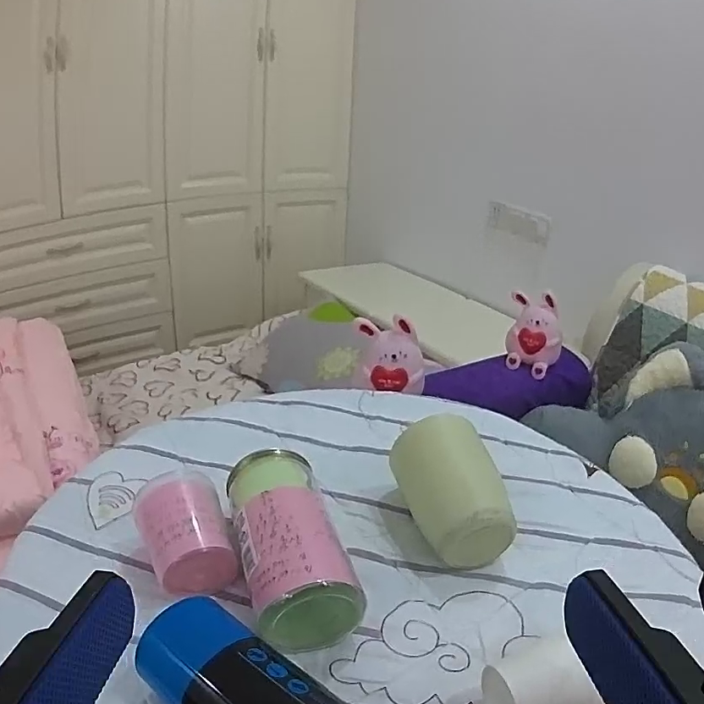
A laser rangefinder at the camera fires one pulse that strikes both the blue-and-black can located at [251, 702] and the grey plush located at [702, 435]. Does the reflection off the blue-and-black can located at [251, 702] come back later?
No.

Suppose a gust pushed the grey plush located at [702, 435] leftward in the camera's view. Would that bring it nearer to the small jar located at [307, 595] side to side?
Yes.

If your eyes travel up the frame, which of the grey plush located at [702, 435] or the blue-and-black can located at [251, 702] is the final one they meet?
The grey plush.

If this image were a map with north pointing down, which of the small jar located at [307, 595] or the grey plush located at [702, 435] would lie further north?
The small jar.

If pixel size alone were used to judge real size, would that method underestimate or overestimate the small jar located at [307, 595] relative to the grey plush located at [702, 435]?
Overestimate.

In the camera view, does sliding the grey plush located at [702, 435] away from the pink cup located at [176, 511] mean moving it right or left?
Right.

